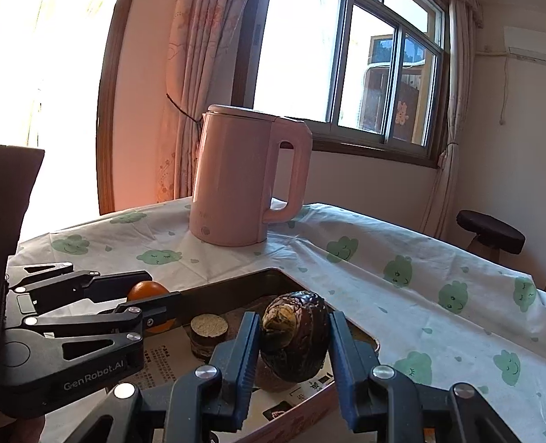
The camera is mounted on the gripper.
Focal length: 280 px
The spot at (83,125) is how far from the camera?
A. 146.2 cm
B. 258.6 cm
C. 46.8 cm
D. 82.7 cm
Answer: D
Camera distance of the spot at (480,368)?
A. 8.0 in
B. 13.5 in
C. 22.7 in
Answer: A
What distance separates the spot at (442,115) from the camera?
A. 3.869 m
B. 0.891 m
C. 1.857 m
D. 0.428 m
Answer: C
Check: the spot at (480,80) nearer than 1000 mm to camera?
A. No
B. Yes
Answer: A
